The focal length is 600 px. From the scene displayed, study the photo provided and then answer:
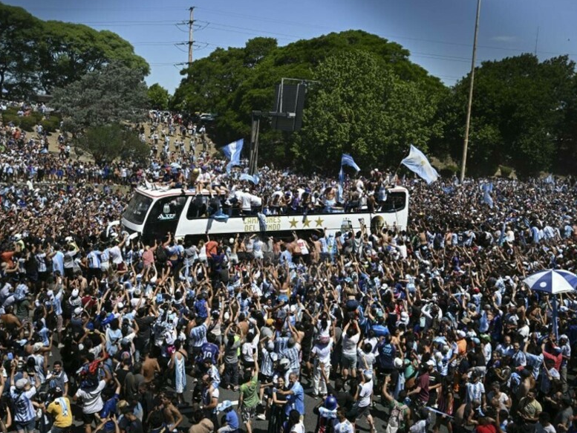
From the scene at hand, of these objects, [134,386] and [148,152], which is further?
[148,152]

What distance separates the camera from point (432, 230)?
21852mm

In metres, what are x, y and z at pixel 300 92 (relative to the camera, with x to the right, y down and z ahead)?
(0.40, -4.28, 20.92)

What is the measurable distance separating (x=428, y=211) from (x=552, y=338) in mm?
14993

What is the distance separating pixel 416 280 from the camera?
14.2 m

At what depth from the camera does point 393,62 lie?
5286 cm

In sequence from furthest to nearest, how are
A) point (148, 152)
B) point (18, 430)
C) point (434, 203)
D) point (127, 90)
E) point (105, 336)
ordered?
point (127, 90) → point (148, 152) → point (434, 203) → point (105, 336) → point (18, 430)

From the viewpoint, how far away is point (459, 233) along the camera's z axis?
68.0 feet

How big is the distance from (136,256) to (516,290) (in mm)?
9180

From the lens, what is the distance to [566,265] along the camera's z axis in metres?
15.9

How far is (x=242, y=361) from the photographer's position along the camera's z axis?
10.5m

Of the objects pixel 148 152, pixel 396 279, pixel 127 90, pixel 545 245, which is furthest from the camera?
pixel 127 90

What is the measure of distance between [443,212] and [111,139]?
2014 cm

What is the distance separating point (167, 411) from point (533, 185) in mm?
33838

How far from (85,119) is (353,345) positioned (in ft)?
123

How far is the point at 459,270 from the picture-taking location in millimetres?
15420

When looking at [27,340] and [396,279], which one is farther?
[396,279]

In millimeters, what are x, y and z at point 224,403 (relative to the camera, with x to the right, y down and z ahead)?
(-853, 2495, 8008)

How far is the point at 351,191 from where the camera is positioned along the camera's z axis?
70.1 ft

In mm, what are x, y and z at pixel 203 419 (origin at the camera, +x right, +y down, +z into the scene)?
(-1086, 2599, 7686)

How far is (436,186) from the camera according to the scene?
3337cm

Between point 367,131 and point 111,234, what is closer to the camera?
point 111,234

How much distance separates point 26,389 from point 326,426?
408cm
